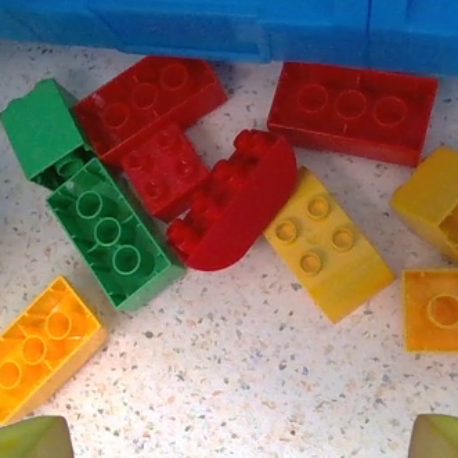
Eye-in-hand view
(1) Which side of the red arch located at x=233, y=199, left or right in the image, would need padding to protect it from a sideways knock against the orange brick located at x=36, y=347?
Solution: left
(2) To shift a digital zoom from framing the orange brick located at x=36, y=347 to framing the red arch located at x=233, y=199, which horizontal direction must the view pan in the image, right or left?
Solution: right
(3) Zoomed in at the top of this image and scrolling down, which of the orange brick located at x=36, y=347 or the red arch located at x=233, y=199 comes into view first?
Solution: the red arch
